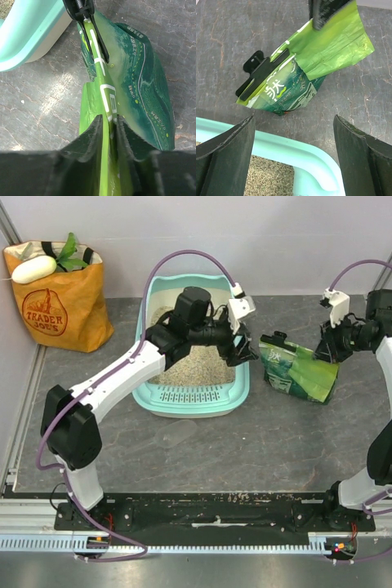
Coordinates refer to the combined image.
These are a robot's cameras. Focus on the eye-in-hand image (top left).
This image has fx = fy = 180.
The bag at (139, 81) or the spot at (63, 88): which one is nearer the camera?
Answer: Pretty sure it's the bag at (139, 81).
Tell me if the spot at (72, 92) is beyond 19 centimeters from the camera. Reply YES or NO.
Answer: YES
